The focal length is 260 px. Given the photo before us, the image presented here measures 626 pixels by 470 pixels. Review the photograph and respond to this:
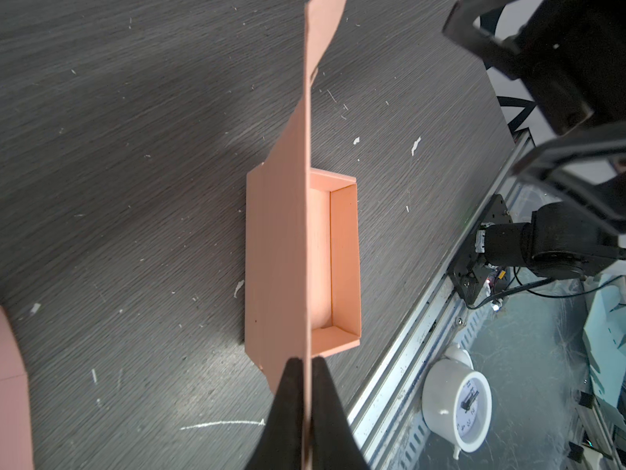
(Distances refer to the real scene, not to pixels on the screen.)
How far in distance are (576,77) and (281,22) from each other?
25.6cm

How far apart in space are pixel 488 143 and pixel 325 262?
42.0 cm

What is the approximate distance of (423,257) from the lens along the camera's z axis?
1.238 feet

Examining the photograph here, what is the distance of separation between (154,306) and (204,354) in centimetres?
5.6

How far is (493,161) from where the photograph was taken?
495 mm

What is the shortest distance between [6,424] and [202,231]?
156 millimetres

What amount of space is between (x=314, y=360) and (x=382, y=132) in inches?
12.50

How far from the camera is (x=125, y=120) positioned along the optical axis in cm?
19.7

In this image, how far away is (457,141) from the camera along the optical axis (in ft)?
1.43

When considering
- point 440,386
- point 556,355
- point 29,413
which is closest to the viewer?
point 29,413

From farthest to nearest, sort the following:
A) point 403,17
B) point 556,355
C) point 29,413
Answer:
1. point 556,355
2. point 403,17
3. point 29,413

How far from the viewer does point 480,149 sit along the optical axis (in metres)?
0.47

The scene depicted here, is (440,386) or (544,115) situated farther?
(440,386)

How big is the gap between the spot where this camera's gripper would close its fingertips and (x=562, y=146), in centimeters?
12.3

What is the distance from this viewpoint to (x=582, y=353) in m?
0.65

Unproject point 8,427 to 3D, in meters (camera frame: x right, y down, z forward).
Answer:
(-0.184, 0.108, 0.157)

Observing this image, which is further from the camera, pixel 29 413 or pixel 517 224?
pixel 517 224

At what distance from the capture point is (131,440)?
0.19 meters

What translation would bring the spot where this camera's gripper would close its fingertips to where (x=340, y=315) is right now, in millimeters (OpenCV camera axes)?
(31, 27, 168)

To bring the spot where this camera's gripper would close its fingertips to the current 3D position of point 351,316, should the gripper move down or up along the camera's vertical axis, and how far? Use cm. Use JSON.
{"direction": "down", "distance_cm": 2.4}

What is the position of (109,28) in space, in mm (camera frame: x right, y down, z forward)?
(-158, -150, 193)

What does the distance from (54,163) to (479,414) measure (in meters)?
0.51

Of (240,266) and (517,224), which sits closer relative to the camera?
(240,266)

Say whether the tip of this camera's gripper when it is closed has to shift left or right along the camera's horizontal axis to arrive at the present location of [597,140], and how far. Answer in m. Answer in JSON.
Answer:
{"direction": "right", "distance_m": 0.105}

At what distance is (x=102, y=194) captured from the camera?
0.617 feet

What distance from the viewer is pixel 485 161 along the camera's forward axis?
48.0 centimetres

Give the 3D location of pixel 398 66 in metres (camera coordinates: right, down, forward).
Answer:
(0.121, -0.224, 0.368)
